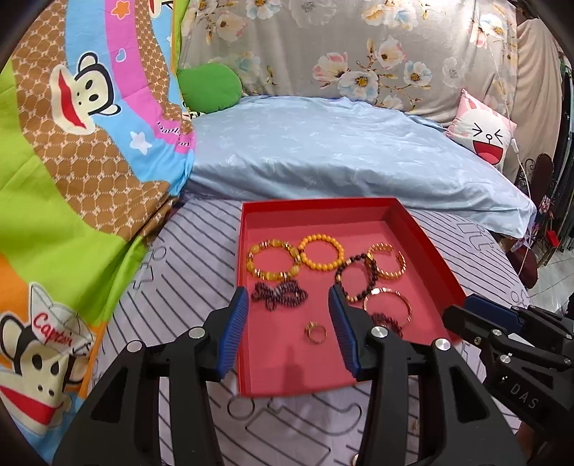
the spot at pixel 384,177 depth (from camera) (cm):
42.8
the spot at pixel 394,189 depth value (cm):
44.0
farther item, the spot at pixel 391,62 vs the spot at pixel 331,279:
spot at pixel 391,62
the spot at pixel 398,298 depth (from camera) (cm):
23.8
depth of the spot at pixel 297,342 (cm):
20.2
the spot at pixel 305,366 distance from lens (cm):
18.3
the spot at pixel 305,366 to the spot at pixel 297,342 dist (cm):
2.7
